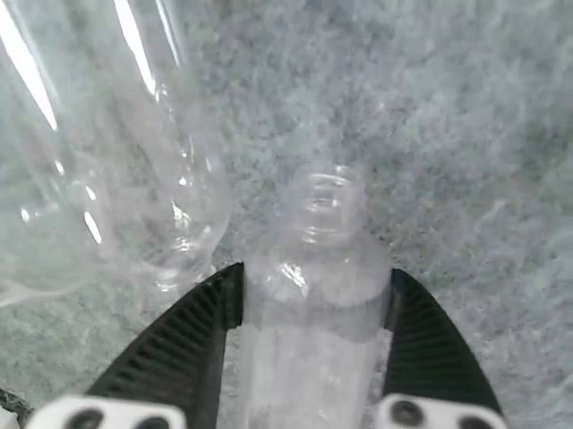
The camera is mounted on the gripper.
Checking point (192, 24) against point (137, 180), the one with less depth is point (192, 24).
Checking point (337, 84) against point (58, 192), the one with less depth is point (337, 84).
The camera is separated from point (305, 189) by 12.1 cm.
